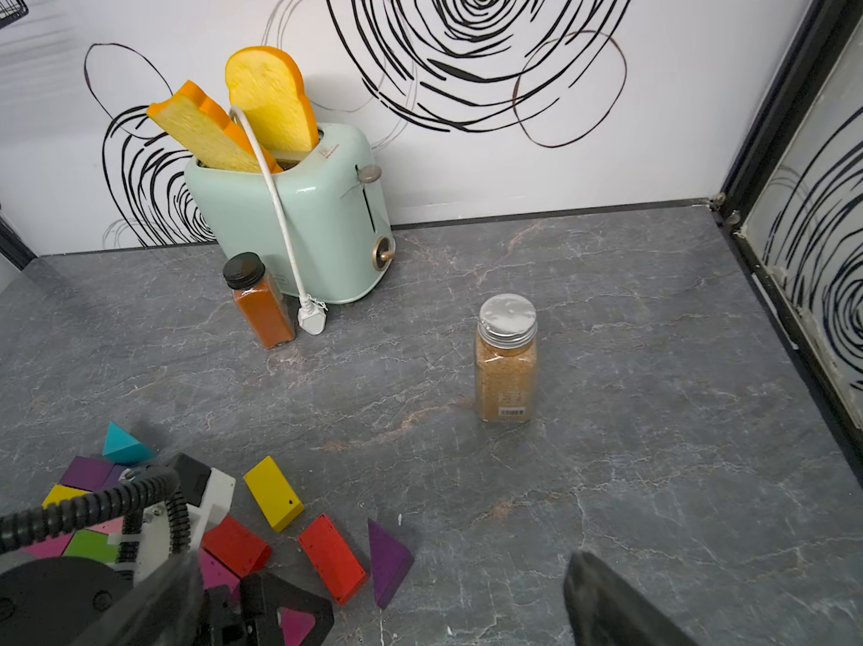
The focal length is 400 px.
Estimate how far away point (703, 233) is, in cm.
45.9
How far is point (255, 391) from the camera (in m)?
0.46
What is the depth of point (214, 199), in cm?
44.4
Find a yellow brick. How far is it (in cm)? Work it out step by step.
Pixel: (274, 495)
Edge pixels: (254, 467), (291, 521)
Size in pixels = √((291 - 254)² + (521 - 467)²) = 65 px
Physical size ≈ 6.2 cm
Distance = focal length × physical size / size in pixels = 400 × 6.2 / 65 = 38.2 cm
